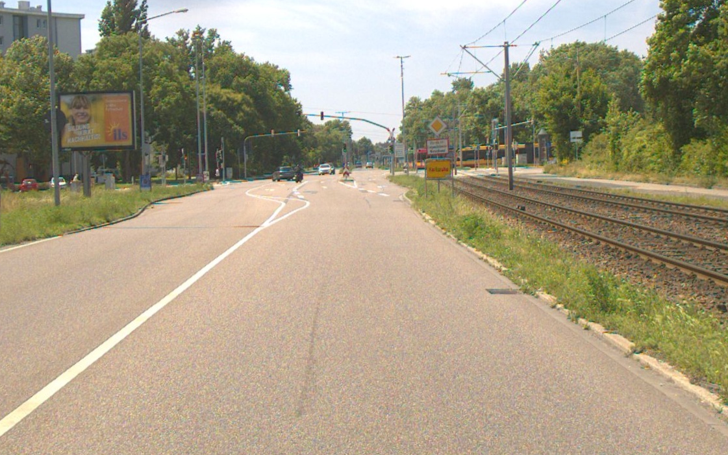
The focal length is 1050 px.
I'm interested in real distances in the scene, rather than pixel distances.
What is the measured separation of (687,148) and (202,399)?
5468 centimetres

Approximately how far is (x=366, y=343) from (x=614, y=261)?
773 cm

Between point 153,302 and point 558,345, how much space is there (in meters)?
5.00

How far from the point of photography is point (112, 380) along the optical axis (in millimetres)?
7783

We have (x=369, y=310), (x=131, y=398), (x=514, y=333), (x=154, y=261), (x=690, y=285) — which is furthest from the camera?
(x=154, y=261)

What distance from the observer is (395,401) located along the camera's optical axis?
7.11 m

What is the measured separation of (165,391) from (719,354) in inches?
170

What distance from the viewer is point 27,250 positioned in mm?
20160

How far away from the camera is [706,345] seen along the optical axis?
8.74 metres

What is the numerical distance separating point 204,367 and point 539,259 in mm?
8716

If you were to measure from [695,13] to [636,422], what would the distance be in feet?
166

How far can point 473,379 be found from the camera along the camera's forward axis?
7.83 m

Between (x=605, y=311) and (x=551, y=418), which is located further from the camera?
(x=605, y=311)

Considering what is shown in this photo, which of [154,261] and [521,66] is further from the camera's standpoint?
[521,66]

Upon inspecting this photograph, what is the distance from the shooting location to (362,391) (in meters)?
7.35

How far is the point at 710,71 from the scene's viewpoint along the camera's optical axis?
166 ft

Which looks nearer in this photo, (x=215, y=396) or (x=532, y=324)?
(x=215, y=396)

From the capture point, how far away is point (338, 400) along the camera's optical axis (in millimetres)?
7192

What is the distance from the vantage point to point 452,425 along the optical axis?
21.1 ft

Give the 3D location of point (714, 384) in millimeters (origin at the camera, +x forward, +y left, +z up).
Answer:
(7351, -2427, -1036)

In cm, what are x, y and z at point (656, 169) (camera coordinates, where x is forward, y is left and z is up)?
(6512, -1815, 342)

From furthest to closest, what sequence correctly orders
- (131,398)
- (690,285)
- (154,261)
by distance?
(154,261) → (690,285) → (131,398)

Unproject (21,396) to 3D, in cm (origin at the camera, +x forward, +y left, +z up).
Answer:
(724, 234, -110)
